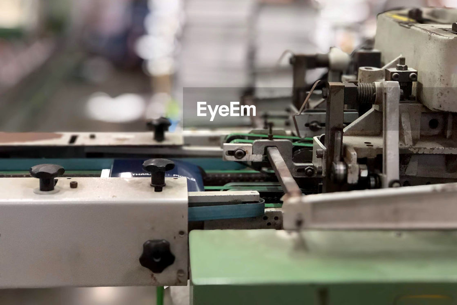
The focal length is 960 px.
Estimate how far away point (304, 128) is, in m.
1.54
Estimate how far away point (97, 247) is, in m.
1.24
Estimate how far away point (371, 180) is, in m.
1.29
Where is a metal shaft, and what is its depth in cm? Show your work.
Pixel: (283, 172)
Opposite edges: (269, 147), (295, 196)
Apparent size = sqrt((295 - 269)^2 + (196 - 147)^2) = 55 px
Physical size: about 7.6 cm
Depth = focal length * physical size / apparent size = 960 * 7.6 / 55 = 132.7 cm
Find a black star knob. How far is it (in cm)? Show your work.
Pixel: (156, 255)
Opposite edges: (149, 269), (165, 239)
Apparent size = sqrt((165 - 149)^2 + (269 - 239)^2) = 34 px
Physical size: about 4.3 cm
Depth = focal length * physical size / apparent size = 960 * 4.3 / 34 = 121.4 cm
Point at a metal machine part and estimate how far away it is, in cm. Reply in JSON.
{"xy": [405, 207], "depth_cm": 117.9}
